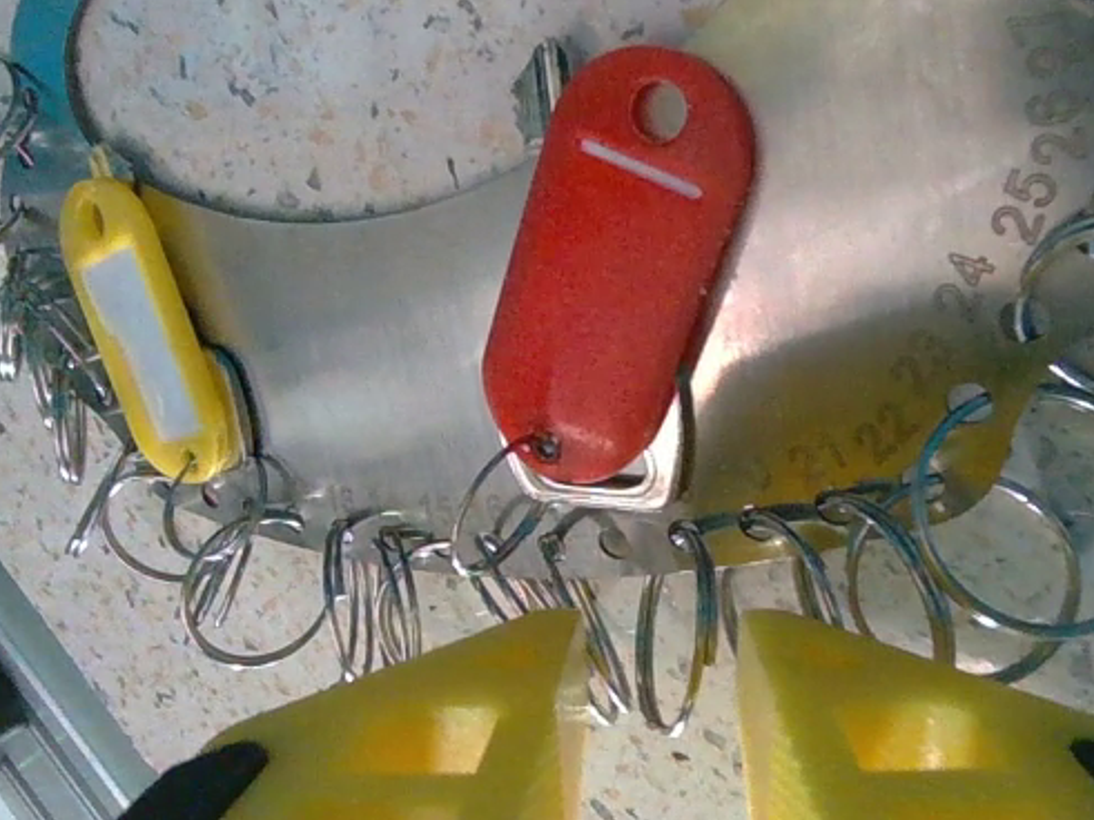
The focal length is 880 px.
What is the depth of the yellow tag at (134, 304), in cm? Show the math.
Real size: about 4.9 cm
Edge pixels: (82, 181), (209, 478)
Apparent size = sqrt((209 - 82)^2 + (478 - 181)^2) = 323 px
Depth = focal length * real size / apparent size = 880 * 4.9 / 323 = 13.3 cm
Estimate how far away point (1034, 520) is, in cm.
8.7
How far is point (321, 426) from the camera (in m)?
0.13
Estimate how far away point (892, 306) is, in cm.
8.7
